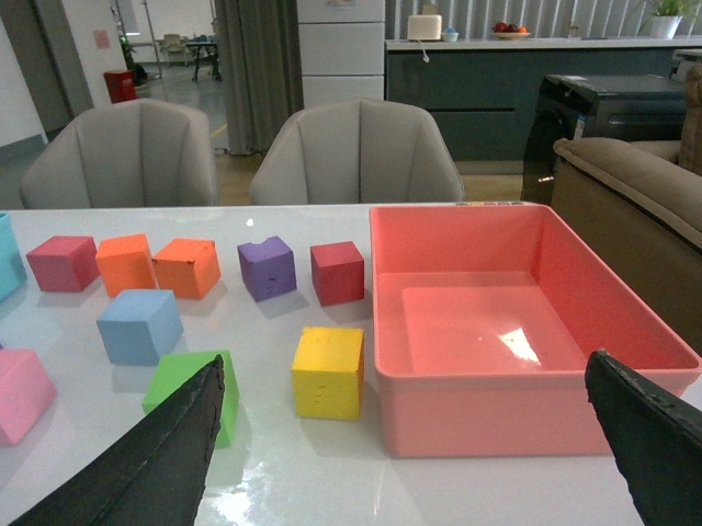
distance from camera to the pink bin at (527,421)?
About 34.4cm
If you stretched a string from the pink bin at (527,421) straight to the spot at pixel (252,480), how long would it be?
About 23.0cm
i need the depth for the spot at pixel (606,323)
About 44.6cm
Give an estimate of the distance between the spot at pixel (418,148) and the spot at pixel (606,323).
About 69.4cm
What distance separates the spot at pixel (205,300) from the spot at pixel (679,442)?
About 58.3cm
